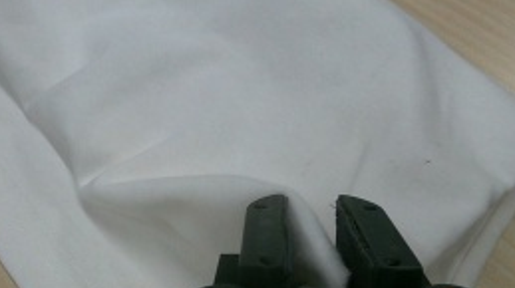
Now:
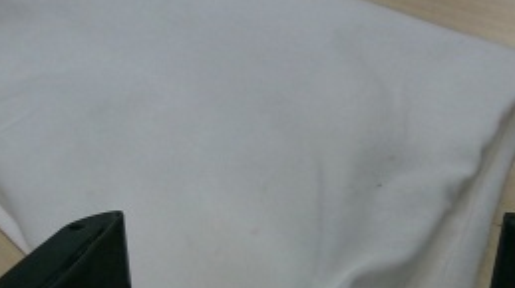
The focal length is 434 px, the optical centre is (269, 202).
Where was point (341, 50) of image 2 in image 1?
[413, 48]
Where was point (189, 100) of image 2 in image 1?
[257, 64]
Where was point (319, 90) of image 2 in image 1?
[384, 84]
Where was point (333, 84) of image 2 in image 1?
[399, 81]
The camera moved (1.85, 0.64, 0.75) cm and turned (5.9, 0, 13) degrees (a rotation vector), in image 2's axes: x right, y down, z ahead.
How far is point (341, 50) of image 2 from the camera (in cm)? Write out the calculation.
In image 1: (413, 48)
Lens distortion: small
Without the rotation = (413, 48) rotated by (-5.9, 0, -13) degrees = (376, 69)
Shift in x = 376 - 341 = 35 px
Pixels from centre = 376 - 269 = 107 px
Depth = (focal length * move right - pixels from centre * move ahead) / shift = (434 * 1.85 - 107 * 0.75) / 35 = (802.9 - 80.25) / 35 = 722.65 / 35 = 20.6 cm
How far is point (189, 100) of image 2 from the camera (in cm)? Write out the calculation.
In image 1: (257, 64)
Lens distortion: small
Without the rotation = (257, 64) rotated by (-5.9, 0, -13) degrees = (232, 117)
Shift in x = 232 - 189 = 43 px
Pixels from centre = 232 - 269 = -37 px
Depth = (focal length * move right - pixels from centre * move ahead) / shift = (434 * 1.85 - (-37) * 0.75) / 43 = (802.9 - (-27.75)) / 43 = 830.65 / 43 = 19.3 cm
